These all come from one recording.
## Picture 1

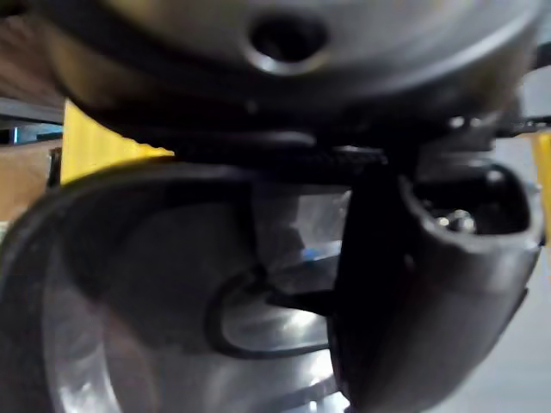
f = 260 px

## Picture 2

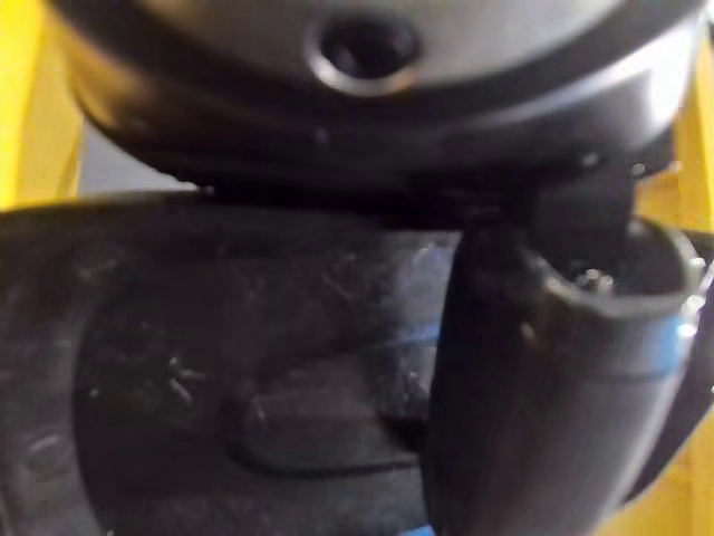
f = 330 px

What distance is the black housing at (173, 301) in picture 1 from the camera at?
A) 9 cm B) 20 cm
A) 9 cm

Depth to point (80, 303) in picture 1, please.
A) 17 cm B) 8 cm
B) 8 cm

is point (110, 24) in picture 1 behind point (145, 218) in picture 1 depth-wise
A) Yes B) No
B) No

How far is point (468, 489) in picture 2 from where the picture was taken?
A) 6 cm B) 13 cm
A) 6 cm

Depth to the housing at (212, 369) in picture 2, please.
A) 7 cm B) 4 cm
A) 7 cm

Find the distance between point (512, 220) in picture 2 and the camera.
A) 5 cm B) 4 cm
A) 5 cm

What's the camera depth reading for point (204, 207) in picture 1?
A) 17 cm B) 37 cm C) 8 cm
C) 8 cm

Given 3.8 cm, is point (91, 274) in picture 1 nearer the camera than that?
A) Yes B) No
B) No

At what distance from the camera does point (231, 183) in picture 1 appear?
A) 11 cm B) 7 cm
B) 7 cm

